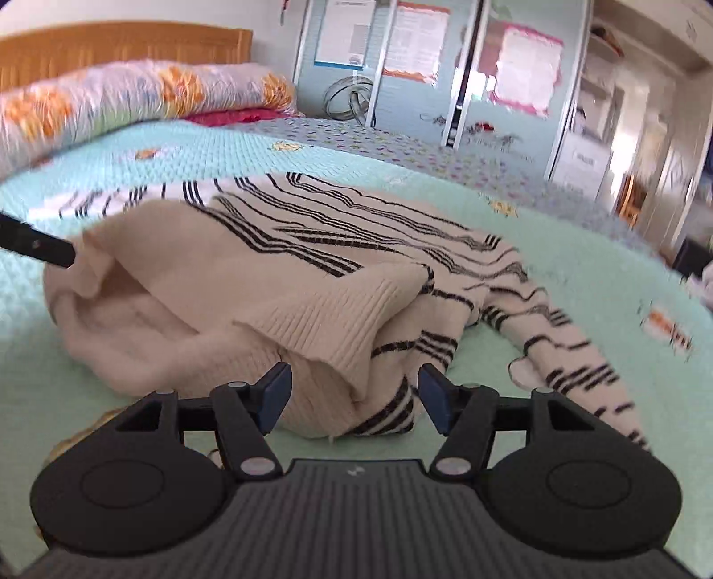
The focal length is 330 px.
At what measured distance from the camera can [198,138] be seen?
0.79m

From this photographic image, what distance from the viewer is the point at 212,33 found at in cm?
120.0

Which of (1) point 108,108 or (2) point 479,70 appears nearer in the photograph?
(1) point 108,108

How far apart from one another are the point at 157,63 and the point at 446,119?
1873mm

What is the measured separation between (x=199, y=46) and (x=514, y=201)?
1.63 metres

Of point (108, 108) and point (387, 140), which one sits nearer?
point (108, 108)

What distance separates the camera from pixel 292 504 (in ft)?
0.15

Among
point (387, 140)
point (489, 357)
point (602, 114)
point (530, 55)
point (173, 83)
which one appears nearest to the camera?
point (489, 357)

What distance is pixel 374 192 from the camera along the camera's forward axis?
1.809ft

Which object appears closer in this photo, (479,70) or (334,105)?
(479,70)

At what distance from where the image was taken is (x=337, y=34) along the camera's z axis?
197.6 centimetres

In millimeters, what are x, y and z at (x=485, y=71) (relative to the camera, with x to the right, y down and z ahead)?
(859, -1492, 1756)

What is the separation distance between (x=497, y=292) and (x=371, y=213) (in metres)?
0.22

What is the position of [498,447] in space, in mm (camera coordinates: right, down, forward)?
(85, 96, 174)

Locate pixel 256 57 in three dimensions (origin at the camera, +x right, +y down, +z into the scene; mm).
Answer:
(-711, -1626, 1796)

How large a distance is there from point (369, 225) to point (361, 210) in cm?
5.6

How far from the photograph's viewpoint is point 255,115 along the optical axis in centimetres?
121.1

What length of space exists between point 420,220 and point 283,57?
2.41m

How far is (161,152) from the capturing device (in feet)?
2.09

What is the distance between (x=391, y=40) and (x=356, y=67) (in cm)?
34.8

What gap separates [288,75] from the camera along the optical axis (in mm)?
2213

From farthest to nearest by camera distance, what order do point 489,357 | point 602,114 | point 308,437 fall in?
point 602,114 → point 489,357 → point 308,437

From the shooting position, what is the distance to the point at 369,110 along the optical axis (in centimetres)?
220.9
